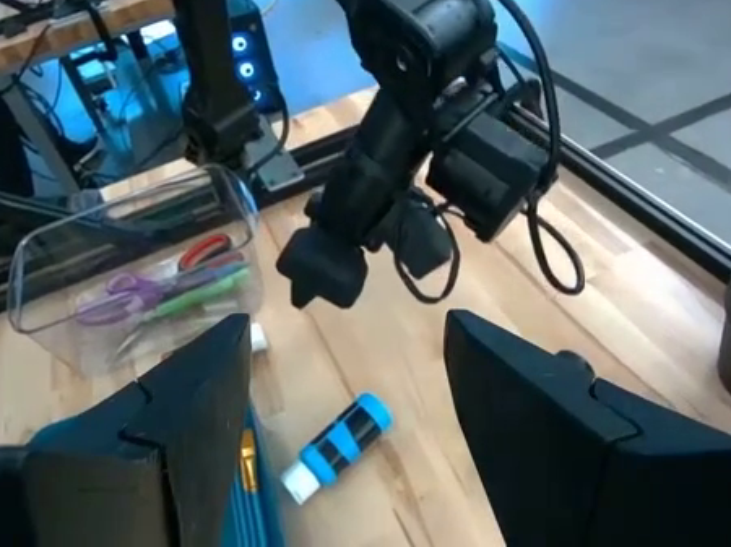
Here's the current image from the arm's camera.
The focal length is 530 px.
To be level with the blue paint bottle, the gripper must still advance 23.2 centimeters.
